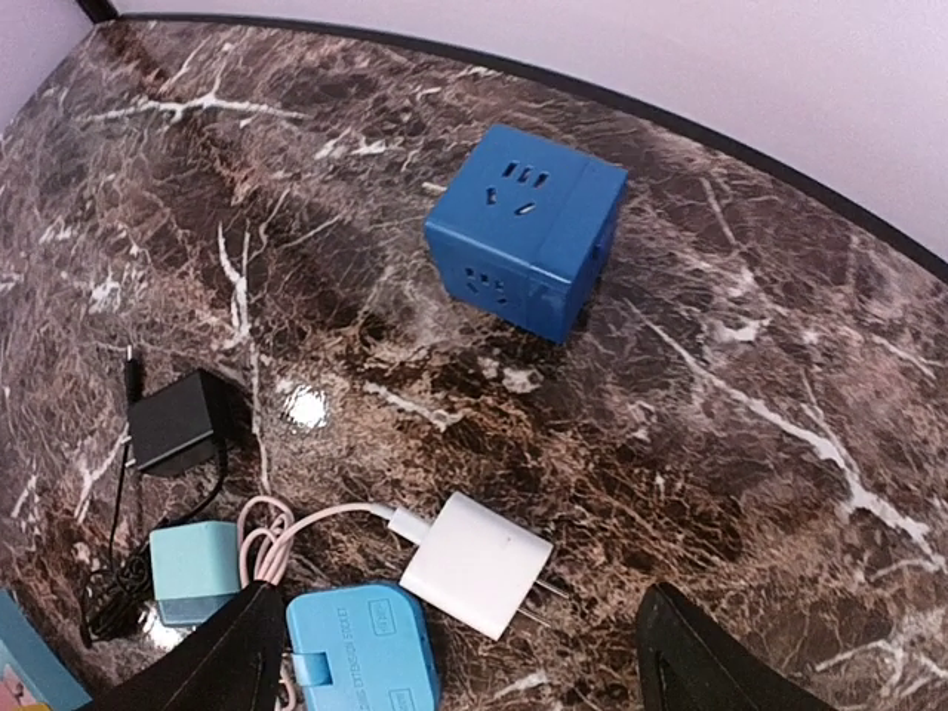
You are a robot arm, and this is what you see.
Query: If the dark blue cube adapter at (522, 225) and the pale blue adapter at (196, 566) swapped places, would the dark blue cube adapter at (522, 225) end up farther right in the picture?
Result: No.
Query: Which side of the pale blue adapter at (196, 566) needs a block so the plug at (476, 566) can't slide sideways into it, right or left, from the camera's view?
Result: Right.
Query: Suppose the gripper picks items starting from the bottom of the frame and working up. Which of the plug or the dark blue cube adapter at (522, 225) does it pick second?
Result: The dark blue cube adapter.
